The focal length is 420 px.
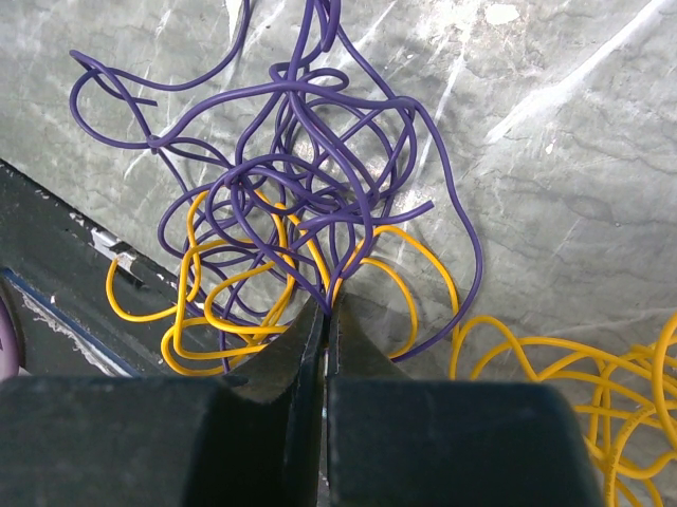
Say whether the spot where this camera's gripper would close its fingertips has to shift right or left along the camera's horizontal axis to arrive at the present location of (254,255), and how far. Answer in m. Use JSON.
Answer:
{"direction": "left", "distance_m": 0.030}

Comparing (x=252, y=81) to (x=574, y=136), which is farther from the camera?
(x=252, y=81)

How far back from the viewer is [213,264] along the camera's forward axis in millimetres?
170

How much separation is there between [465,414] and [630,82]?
0.11m

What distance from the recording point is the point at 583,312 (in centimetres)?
11.8

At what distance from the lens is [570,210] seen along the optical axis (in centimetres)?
11.3

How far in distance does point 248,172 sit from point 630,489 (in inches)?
5.89

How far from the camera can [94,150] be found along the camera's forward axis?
0.19m

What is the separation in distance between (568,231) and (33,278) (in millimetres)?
264

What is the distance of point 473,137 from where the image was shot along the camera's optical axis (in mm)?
119

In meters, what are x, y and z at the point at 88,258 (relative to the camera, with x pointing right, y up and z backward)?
(-0.130, -0.003, -0.207)

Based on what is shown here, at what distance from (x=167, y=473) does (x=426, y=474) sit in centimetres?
1.8

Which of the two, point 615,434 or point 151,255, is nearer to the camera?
point 615,434

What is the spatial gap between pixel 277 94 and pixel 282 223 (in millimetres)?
43

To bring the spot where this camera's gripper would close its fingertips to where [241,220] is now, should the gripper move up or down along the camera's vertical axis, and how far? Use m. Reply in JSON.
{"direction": "up", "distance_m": 0.027}

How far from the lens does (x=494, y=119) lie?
11.6 cm

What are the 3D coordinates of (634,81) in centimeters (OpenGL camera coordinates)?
(7.1, 4.2, -10.1)

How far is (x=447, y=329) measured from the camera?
132 mm

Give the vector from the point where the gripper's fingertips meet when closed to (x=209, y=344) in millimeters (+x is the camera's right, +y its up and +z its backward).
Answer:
(-56, -23, -36)

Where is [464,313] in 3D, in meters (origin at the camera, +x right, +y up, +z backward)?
(0.037, -0.020, -0.131)

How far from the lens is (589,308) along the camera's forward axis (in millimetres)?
117

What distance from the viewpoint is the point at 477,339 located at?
0.13 m

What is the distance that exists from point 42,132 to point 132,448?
228mm

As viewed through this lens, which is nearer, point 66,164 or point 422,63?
point 422,63

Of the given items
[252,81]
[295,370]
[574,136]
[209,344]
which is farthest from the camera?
[209,344]

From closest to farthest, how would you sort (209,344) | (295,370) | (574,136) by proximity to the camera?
(295,370)
(574,136)
(209,344)

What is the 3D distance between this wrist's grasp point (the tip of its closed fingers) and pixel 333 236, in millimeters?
24
